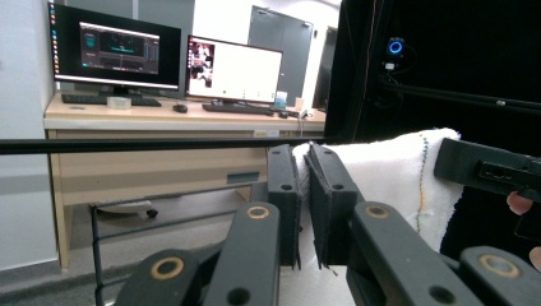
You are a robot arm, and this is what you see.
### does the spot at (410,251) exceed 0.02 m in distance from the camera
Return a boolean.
true

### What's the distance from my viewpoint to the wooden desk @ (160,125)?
roughly 1.28 m

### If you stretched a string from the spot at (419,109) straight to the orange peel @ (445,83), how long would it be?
can't see any orange peel

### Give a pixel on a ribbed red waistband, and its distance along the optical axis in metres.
ribbed red waistband not visible

